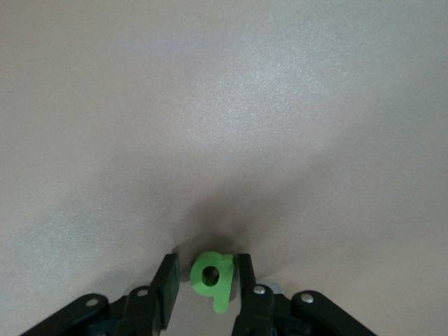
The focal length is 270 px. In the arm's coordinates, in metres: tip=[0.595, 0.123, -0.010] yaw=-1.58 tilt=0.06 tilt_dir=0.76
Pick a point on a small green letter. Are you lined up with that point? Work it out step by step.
Small green letter: pixel (212, 269)
Going straight down, the gripper lands at: (207, 267)
Offset right in the image ≈ 0.003 m
Offset up in the image ≈ 0.000 m
Image right, in the arm's axes = (cos(yaw), sin(yaw)) = (cos(-1.58), sin(-1.58)) = (-0.009, -1.000)
Image up, in the arm's axes = (-sin(yaw), cos(yaw)) = (1.000, -0.009)
Move = offset right × image right + offset up × image up = 0.003 × (-0.009, -1.000) + 0.000 × (1.000, -0.009) = (0.000, -0.003) m
New position = tip + move = (0.595, 0.123) + (0.000, -0.003) = (0.595, 0.120) m
Length of the move = √(0.000² + (-0.003)²) = 0.003 m
Lined up (within 0.02 m)? 0.003 < 0.02, so yes
